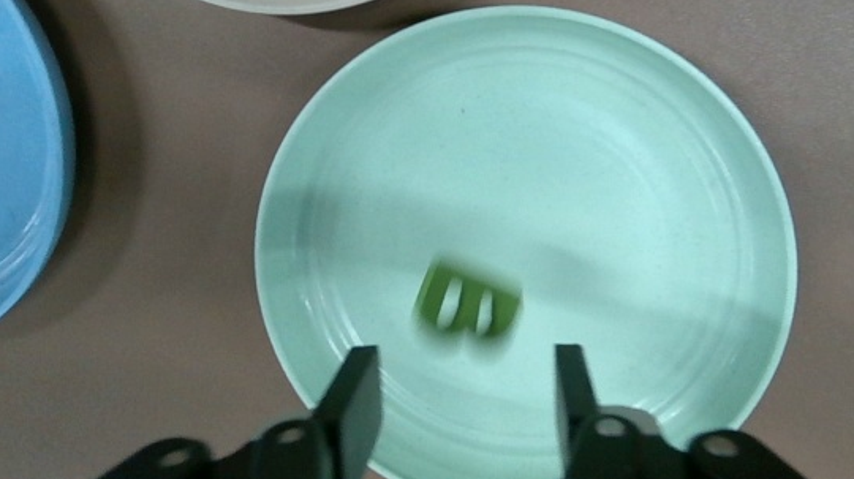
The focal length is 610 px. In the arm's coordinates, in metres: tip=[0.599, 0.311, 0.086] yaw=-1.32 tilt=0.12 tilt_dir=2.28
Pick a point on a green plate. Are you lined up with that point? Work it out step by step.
Green plate: at (532, 149)
Spot straight below the gripper: (500, 264)
Error right in the image: about 0.013 m
Error up in the image: about 0.046 m
Image right, in the arm's axes = (cos(yaw), sin(yaw)) = (cos(-1.32), sin(-1.32)) = (0.248, -0.969)
Image up, in the arm's axes = (-sin(yaw), cos(yaw)) = (0.969, 0.248)
Move = error right * image right + error up * image up = 0.013 * (0.248, -0.969) + 0.046 * (0.969, 0.248) = (0.048, -0.001) m
New position = tip + move = (0.599, 0.311) + (0.048, -0.001) = (0.647, 0.310) m
Length of the move = sqrt(0.048^2 + (-0.001)^2) = 0.048 m
Lined up (within 0.02 m)? 0.048 >= 0.02, so no
